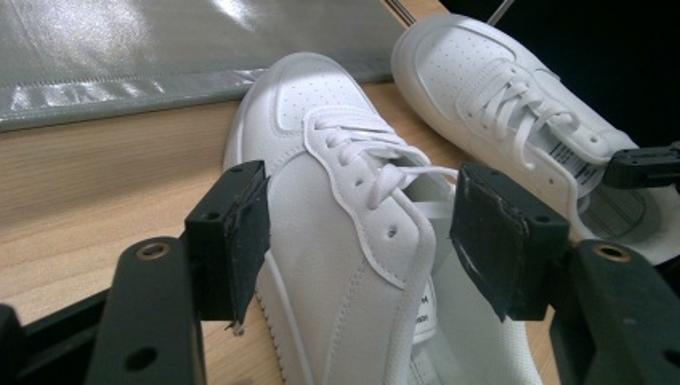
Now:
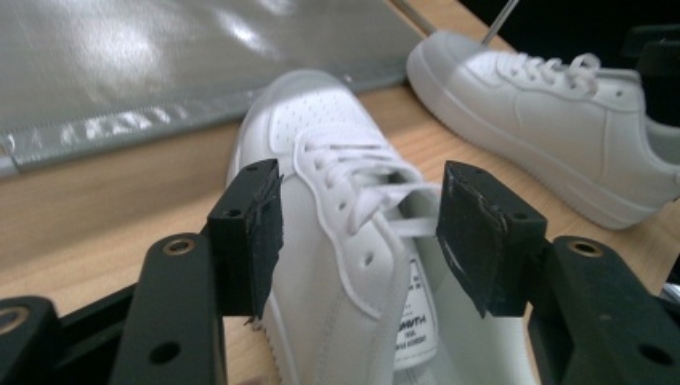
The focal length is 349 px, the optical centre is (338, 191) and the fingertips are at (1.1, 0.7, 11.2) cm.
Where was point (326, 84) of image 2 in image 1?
[330, 68]
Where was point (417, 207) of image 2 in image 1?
[426, 192]
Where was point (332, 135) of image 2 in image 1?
[341, 117]
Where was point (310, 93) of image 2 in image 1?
[315, 76]
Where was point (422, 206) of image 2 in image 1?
[432, 191]
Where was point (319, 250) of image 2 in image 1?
[334, 225]
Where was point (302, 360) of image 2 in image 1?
[311, 333]
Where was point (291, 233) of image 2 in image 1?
[301, 210]
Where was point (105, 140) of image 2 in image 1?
[96, 106]
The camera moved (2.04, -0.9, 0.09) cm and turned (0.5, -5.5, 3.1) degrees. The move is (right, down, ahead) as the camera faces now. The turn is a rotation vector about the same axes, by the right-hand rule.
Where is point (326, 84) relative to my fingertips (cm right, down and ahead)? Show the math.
Match in image 1: (330, 68)
Lens distortion: small
With the camera's turn undone = (330, 68) rotated by (-0.5, 5.5, -3.1) degrees = (357, 71)
Parallax in x = 357 - 326 = 31 px
Pixels from centre = 357 - 338 = 19 px
Depth = (focal length · move right - pixels from centre · move ahead) / parallax = (349 · 2.04 - 19 · 0.09) / 31 = (711.96 - 1.71) / 31 = 710.25 / 31 = 22.9 cm
Right of the camera = (x - centre x) · depth / focal length = (326 - 338) · 22.9 / 349 = -0.8 cm
Down from the camera = (y - centre y) · depth / focal length = (84 - 191) · 22.9 / 349 = -7.0 cm
Offset = (right, down, depth) - fingertips = (-0.8, -7.0, 22.9) - (1.1, 0.7, 11.2) = (-1.9, -7.7, 11.7) cm
Between the fingers? no
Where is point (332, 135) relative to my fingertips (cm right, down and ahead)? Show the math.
Match in image 1: (341, 117)
Lens distortion: small
With the camera's turn undone = (341, 117) rotated by (-0.5, 5.5, -3.1) degrees = (371, 119)
Parallax in x = 371 - 332 = 39 px
Pixels from centre = 371 - 338 = 33 px
Depth = (focal length · move right - pixels from centre · move ahead) / parallax = (349 · 2.04 - 33 · 0.09) / 39 = (711.96 - 2.97) / 39 = 708.99 / 39 = 18.2 cm
Right of the camera = (x - centre x) · depth / focal length = (332 - 338) · 18.2 / 349 = -0.3 cm
Down from the camera = (y - centre y) · depth / focal length = (135 - 191) · 18.2 / 349 = -2.9 cm
Offset = (right, down, depth) - fingertips = (-0.3, -2.9, 18.2) - (1.1, 0.7, 11.2) = (-1.4, -3.6, 7.0) cm
Between the fingers? no
